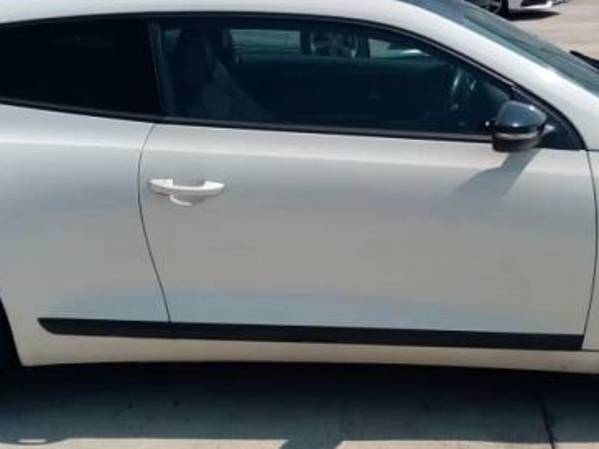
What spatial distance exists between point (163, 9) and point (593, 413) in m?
2.10

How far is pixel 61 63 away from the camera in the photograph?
12.1 feet

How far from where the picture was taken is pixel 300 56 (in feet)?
12.0

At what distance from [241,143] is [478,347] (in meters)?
1.06

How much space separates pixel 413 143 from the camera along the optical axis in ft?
11.2

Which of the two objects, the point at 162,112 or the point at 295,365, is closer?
the point at 162,112

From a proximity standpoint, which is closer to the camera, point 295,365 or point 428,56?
point 428,56

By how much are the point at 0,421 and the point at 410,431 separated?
4.92ft

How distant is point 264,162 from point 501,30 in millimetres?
1109

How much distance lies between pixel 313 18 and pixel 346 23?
0.38 ft

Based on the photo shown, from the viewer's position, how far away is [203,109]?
11.7 feet

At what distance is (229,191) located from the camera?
11.3 feet

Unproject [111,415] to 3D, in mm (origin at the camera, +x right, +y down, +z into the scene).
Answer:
(-691, 699, 3888)

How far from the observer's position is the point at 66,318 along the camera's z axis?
3.69 meters

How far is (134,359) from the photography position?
3.78 metres

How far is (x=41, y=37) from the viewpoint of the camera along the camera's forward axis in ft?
12.1

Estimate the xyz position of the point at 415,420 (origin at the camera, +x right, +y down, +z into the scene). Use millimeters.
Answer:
(416, 697, 3732)

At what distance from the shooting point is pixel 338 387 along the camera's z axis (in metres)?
4.00

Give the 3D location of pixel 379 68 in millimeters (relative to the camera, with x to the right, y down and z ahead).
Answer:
(278, -545, 3574)

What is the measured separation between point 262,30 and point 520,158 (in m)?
1.00
